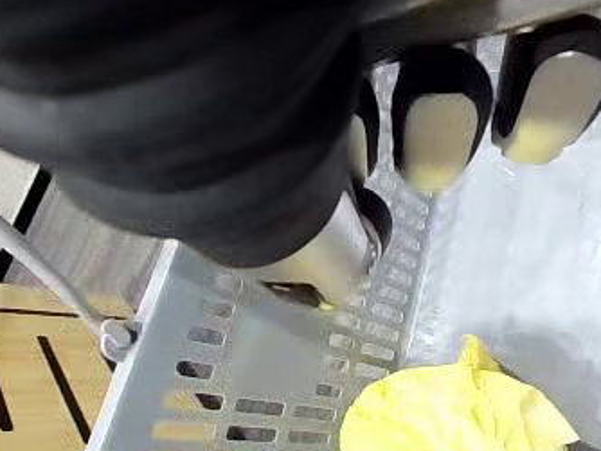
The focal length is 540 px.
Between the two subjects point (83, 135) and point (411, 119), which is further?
point (411, 119)

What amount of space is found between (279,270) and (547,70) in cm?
5.7

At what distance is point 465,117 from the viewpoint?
0.310 ft

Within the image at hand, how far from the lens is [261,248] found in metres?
0.08

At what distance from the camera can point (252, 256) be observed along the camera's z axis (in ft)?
0.28

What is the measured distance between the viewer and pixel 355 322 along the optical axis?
12.40 inches

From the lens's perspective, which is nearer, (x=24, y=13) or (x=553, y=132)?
(x=24, y=13)

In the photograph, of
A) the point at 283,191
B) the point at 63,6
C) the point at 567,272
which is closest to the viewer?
the point at 63,6

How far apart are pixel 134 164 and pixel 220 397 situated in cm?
22.2

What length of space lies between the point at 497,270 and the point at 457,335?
45mm

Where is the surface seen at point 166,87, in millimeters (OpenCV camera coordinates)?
(-14, -14, 55)

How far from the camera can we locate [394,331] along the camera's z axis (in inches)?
13.22

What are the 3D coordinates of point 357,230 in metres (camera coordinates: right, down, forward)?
(0.010, 0.001, 0.099)

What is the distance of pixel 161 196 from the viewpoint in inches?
2.72

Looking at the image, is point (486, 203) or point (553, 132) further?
point (486, 203)

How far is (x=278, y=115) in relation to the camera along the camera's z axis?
6.2cm

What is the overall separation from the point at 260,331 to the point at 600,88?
0.665ft

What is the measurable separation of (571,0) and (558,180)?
27.1cm

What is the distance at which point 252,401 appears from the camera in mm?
274

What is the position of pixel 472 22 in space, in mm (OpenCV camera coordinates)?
(23, -27, 69)

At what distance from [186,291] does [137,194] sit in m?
0.17

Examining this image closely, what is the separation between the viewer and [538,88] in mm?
92

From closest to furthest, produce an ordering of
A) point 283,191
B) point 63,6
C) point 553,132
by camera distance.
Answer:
point 63,6 → point 283,191 → point 553,132
